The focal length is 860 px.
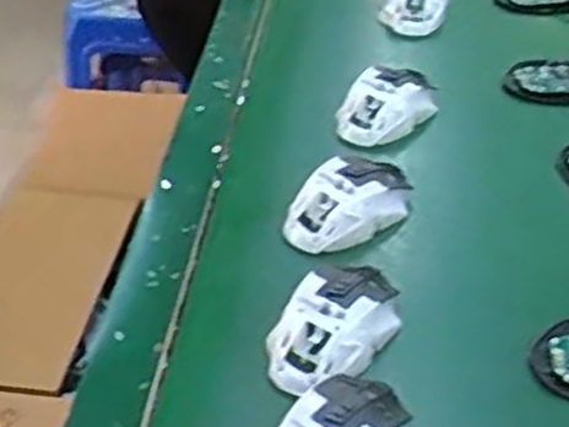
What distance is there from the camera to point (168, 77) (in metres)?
1.86

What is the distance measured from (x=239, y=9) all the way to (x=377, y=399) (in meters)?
0.52

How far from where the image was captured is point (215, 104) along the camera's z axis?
31.25 inches

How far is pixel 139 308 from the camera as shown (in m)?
0.61

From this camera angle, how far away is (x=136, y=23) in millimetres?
1523

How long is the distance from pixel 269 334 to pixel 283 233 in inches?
4.31

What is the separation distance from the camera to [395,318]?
590 mm

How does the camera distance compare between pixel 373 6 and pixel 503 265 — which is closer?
pixel 503 265

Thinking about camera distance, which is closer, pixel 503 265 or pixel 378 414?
pixel 378 414

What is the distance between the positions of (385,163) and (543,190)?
0.13m

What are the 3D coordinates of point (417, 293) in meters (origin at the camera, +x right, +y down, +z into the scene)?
(0.096, 0.058, 0.619)

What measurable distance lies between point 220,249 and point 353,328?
0.532 ft

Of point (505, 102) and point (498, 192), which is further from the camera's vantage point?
point (505, 102)

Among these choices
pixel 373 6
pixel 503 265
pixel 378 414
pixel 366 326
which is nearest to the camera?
pixel 378 414

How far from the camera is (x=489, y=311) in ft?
2.00

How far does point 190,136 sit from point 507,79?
1.000ft

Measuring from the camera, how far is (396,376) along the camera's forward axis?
564mm

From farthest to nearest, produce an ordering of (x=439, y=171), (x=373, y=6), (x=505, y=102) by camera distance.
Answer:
(x=373, y=6), (x=505, y=102), (x=439, y=171)

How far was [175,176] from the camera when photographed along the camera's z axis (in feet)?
2.36

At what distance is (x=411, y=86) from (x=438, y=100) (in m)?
0.04

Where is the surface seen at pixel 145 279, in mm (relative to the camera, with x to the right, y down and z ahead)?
(-102, 48, 630)

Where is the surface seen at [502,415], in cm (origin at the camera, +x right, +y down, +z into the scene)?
(13.8, 12.8, 54.2)

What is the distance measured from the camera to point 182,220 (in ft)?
2.24
